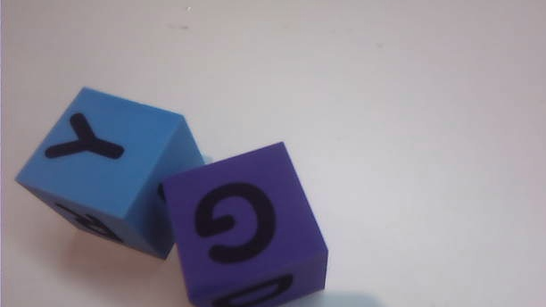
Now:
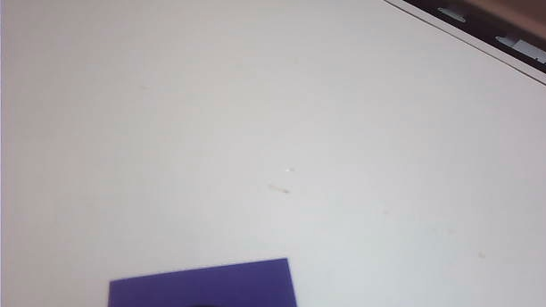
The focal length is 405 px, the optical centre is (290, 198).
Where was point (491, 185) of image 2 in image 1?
out of view
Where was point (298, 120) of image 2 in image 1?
out of view
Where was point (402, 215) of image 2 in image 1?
[304, 27]
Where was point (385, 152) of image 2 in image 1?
out of view
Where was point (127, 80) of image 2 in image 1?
out of view
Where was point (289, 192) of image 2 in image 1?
[191, 28]
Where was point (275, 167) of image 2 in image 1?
[176, 9]
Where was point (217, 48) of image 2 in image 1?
out of view
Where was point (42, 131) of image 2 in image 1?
out of view
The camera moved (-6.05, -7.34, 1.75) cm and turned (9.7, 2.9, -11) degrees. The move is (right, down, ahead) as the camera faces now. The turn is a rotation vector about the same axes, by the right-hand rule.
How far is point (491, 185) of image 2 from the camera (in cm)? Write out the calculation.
Match in image 1: out of view, so can't triangulate
Depth by eye: about 28.3 cm
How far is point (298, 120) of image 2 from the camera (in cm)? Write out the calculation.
Match in image 1: out of view, so can't triangulate
Depth by eye: about 30.4 cm
